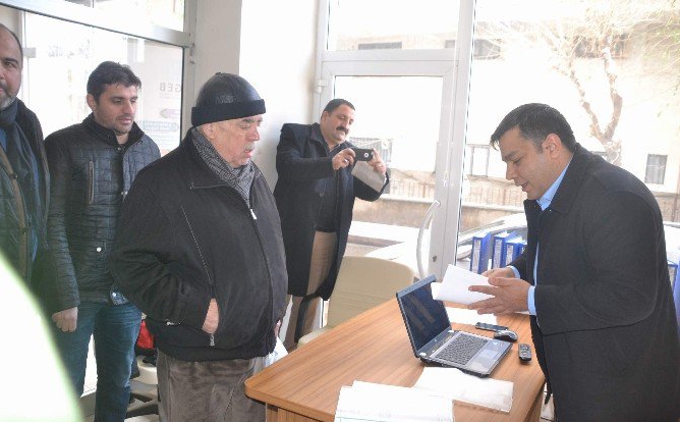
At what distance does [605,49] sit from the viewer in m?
3.15

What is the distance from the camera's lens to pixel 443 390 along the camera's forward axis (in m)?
1.74

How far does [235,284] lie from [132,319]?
102cm

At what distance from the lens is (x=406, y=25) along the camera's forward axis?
3.66 meters

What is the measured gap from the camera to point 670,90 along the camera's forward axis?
301 centimetres

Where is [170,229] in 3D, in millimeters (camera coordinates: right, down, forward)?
(-534, 59, 1722)

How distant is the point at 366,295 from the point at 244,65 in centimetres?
156

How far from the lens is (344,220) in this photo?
3404 mm

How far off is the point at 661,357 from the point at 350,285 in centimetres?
193

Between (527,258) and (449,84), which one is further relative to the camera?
(449,84)

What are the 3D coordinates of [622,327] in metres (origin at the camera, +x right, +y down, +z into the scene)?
(0.78, 0.32, 1.51)

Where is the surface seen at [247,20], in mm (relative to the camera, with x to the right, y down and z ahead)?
(-554, -1141, 3284)

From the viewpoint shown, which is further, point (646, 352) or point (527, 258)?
point (527, 258)

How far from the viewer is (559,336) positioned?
62.4 inches

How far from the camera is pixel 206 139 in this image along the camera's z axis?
1872mm

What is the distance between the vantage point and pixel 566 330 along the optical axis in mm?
1545

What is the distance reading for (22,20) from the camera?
7.67 ft

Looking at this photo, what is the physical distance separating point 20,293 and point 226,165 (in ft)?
3.62

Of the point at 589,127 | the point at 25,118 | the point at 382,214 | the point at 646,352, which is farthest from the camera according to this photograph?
the point at 382,214

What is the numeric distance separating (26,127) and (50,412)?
1.25 metres

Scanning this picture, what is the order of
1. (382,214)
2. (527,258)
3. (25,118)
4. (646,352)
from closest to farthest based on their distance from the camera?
(646,352) < (527,258) < (25,118) < (382,214)

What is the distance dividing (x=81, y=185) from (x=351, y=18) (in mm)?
2298

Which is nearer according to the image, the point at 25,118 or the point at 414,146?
the point at 25,118
